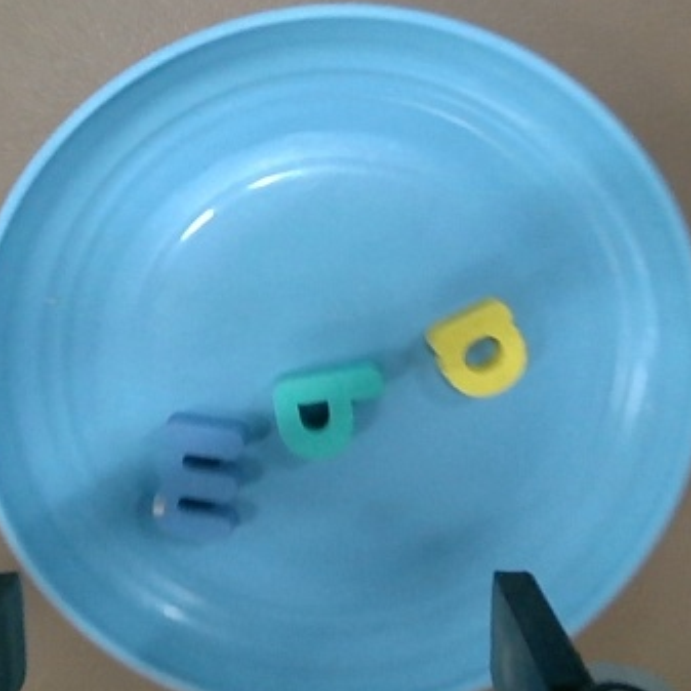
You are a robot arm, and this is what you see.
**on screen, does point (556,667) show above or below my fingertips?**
Below

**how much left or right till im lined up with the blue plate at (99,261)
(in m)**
Left: 0.048 m

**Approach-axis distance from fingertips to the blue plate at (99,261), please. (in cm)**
6.0 cm

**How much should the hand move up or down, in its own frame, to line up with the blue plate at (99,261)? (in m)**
Up: 0.065 m

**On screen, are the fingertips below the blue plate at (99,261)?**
Yes

